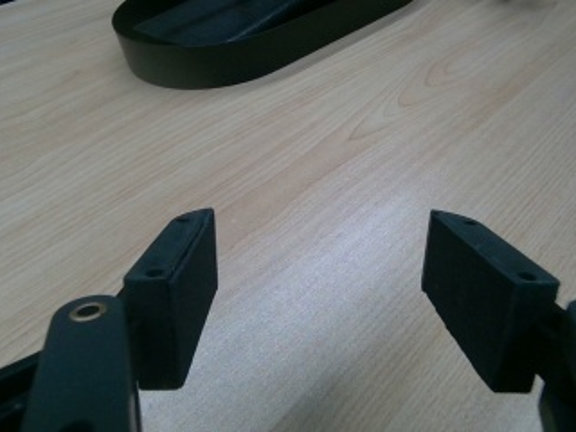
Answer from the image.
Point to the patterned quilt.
Not in the image

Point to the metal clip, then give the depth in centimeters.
No metal clip in view

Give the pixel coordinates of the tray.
column 245, row 42

